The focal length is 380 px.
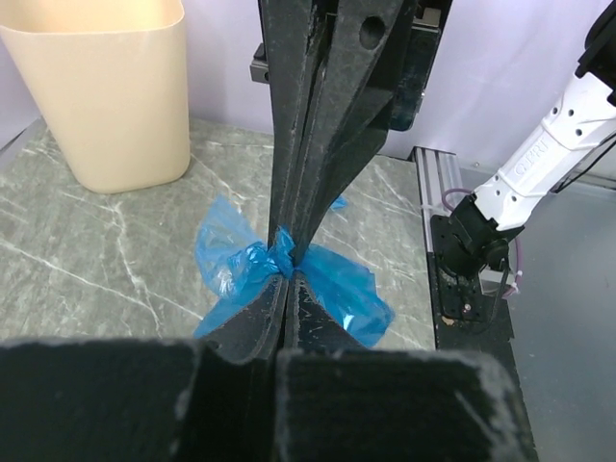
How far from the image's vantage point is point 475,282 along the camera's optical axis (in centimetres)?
60.0

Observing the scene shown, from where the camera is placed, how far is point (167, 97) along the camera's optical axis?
505 mm

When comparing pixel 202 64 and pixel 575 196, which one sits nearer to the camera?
pixel 202 64

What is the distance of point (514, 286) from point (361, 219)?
0.896ft

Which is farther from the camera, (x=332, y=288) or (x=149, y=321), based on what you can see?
(x=149, y=321)

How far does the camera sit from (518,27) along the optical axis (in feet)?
1.98

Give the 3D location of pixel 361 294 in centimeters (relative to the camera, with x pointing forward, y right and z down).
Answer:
(17.1, 2.5, 2.8)

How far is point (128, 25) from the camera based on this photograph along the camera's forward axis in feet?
1.89

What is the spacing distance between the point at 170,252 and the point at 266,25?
48.9 centimetres

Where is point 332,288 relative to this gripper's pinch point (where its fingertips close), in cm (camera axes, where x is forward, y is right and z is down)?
(1.4, 1.7, 0.6)

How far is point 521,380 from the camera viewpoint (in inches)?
20.68

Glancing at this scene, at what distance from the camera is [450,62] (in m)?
0.66

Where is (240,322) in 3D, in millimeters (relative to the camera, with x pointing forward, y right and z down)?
(91, -16, 22)

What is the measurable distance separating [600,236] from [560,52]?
360 millimetres

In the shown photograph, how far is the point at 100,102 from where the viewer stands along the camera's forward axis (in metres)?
0.47

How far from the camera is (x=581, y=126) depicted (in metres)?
0.38

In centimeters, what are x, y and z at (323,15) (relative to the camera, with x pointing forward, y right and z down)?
(11.7, 0.5, -6.8)

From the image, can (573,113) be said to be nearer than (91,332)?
Yes

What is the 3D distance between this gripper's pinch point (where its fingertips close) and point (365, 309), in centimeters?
4.4

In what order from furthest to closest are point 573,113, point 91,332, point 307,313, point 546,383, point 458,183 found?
point 458,183 > point 546,383 > point 91,332 > point 573,113 > point 307,313

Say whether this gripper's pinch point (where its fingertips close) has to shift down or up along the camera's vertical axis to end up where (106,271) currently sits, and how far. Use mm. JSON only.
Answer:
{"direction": "down", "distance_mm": 36}

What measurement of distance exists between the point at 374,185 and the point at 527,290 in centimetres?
31.8

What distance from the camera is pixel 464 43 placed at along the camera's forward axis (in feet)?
2.07

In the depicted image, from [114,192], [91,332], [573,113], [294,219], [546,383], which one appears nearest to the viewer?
[294,219]

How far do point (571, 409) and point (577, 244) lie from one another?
1.086ft

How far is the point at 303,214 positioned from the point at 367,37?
5.9 cm

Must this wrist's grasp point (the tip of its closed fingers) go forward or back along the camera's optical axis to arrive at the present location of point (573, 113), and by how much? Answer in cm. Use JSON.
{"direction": "forward", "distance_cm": 23.9}
